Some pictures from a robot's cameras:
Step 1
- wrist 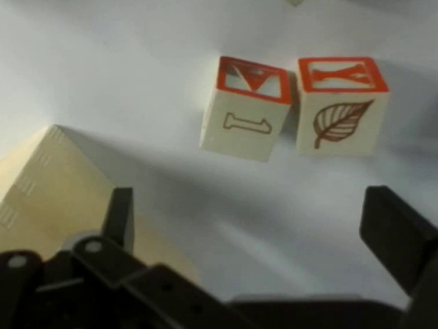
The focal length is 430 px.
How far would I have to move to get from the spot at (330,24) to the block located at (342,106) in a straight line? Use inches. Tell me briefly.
Best guess: 1.4 in.
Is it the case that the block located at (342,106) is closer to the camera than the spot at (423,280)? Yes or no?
No
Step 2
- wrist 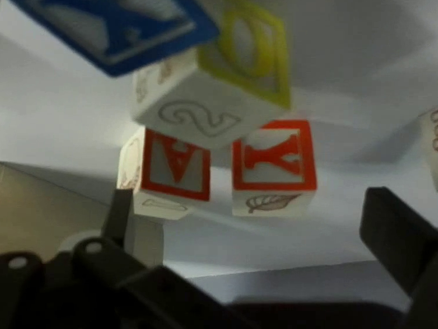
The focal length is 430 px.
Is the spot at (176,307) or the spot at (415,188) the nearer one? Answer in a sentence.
That would be the spot at (176,307).
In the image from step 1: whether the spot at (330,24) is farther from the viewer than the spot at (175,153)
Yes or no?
No
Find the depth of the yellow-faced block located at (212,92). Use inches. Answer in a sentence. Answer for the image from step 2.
The depth is 3.9 in.
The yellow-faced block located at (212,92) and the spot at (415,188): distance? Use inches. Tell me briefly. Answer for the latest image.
Close to 6.9 in.
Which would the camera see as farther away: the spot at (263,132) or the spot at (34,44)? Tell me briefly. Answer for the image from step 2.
Looks like the spot at (263,132).
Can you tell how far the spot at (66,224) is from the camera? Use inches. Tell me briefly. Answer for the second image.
About 9.2 in from the camera.
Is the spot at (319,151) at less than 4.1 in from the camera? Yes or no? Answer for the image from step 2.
No
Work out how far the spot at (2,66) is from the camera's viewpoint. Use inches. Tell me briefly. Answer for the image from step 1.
Roughly 7.6 in.
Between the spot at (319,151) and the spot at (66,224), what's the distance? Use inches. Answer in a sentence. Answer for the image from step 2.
I get 5.5 in.
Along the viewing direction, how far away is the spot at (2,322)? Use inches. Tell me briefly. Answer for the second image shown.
Approximately 3.3 in.
